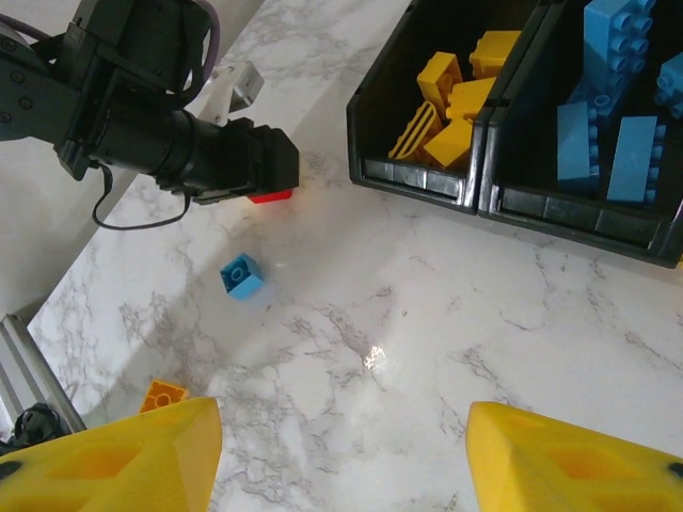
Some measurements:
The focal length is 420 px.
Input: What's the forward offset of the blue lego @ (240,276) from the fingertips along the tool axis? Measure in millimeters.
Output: Approximately 283 millimeters.
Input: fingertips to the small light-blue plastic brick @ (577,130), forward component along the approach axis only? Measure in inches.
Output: Still 9.0 inches.
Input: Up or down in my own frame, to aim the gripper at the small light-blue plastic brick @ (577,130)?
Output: Go up.
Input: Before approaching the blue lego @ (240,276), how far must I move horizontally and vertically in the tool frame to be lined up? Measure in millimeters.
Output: The gripper should go 99 millimeters left and 108 millimeters down.
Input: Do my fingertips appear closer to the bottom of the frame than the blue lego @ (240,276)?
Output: Yes.
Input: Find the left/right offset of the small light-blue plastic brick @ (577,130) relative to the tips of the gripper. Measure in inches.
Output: About 6.3 inches right, I think.
